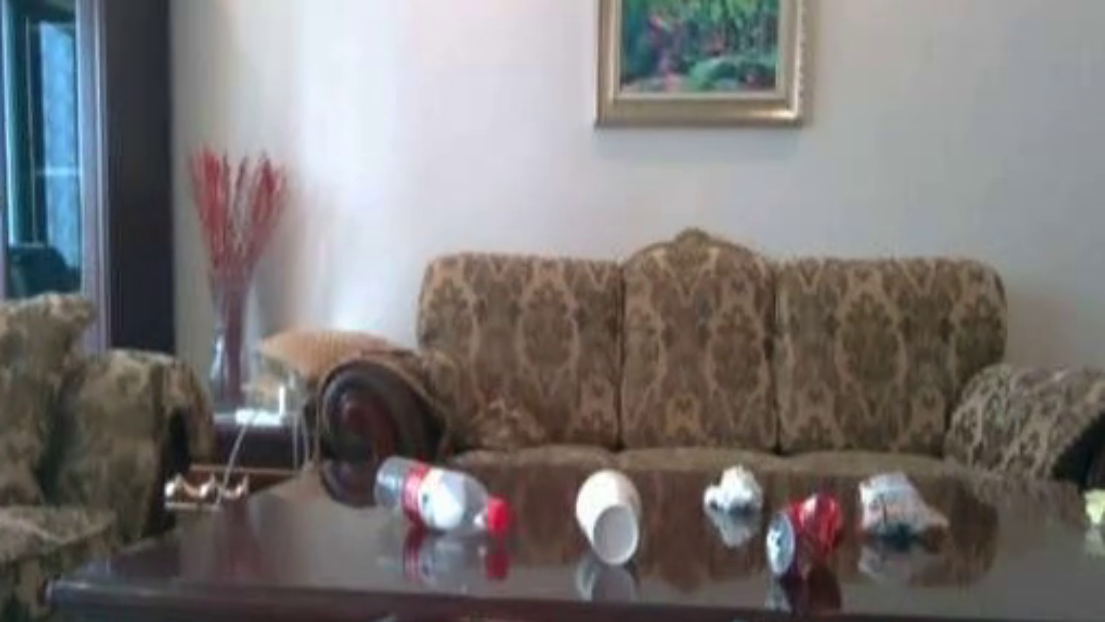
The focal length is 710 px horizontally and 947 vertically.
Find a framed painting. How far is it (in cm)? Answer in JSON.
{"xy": [703, 11], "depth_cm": 285.9}
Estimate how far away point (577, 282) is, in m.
2.66
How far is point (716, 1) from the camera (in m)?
2.85
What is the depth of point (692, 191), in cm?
289.6
